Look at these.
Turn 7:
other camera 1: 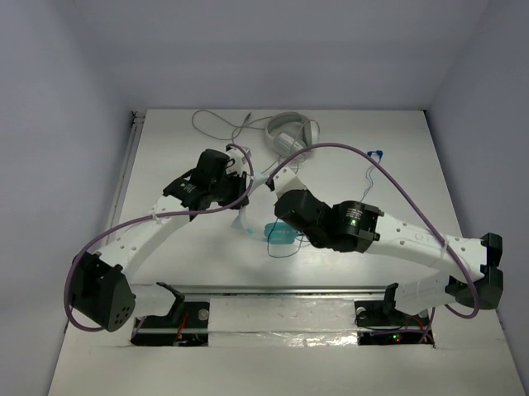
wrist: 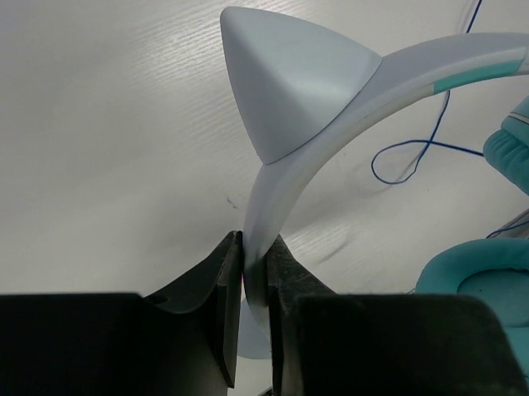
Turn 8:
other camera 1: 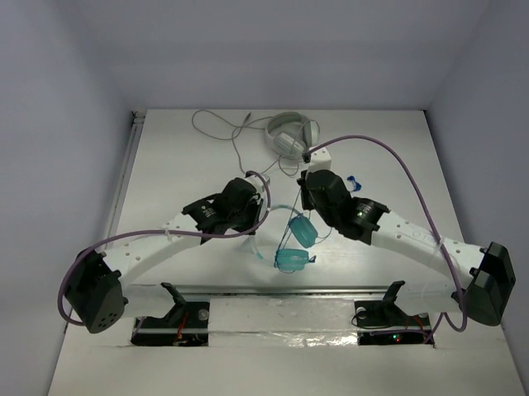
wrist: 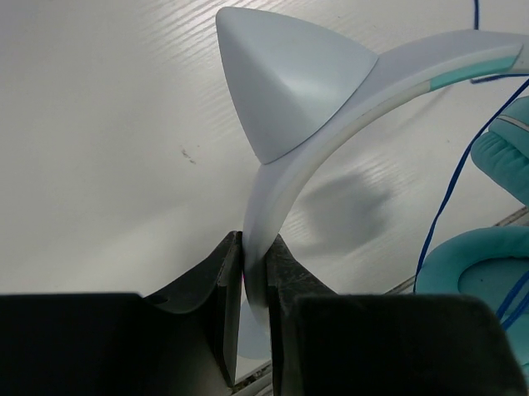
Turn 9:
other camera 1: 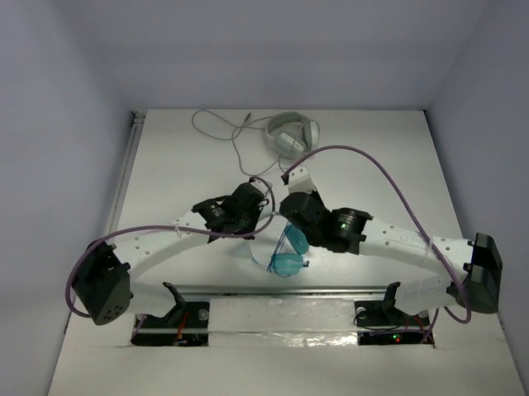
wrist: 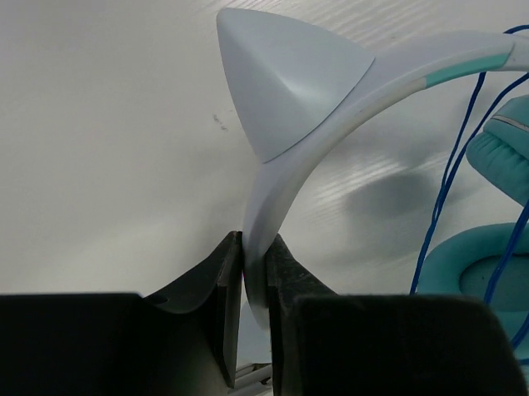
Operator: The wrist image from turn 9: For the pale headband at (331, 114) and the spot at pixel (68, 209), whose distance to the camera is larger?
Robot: The spot at pixel (68, 209)
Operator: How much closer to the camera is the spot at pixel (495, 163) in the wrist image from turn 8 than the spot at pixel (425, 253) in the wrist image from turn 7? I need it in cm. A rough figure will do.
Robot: 23 centimeters
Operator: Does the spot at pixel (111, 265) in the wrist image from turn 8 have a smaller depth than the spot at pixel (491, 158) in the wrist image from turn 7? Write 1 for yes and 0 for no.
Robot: 0
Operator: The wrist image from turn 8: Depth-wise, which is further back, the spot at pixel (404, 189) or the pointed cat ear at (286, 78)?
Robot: The spot at pixel (404, 189)
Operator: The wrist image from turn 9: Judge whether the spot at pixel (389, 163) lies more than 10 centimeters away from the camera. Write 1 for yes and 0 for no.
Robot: 1
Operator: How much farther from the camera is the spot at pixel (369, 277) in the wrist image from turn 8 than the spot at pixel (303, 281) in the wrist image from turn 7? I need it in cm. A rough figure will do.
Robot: 20 centimeters
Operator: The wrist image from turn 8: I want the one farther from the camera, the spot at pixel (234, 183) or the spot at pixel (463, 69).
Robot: The spot at pixel (234, 183)
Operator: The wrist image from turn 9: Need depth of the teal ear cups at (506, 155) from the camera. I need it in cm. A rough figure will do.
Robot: 12 centimeters
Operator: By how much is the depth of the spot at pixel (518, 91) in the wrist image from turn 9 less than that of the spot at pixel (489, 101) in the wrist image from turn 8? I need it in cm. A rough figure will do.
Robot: 6 centimeters
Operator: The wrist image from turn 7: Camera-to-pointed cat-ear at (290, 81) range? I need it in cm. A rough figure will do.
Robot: 9 centimeters
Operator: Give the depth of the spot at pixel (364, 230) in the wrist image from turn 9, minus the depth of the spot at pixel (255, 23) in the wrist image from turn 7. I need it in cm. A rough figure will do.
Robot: 15 centimeters
